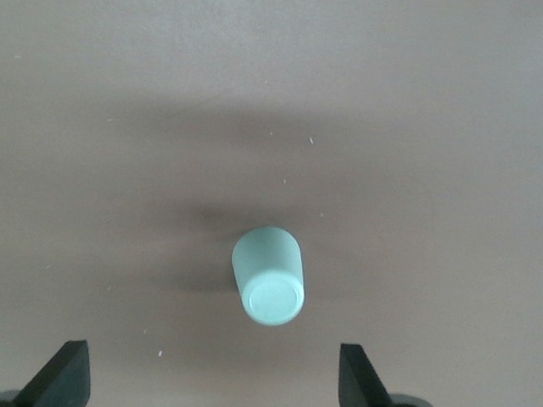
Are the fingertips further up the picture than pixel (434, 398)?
Yes.
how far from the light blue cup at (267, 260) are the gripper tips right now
~0.231m.
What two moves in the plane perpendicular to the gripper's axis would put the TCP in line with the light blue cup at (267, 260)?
0.032m right / 0.023m down.
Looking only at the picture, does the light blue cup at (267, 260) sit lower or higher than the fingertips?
Higher.
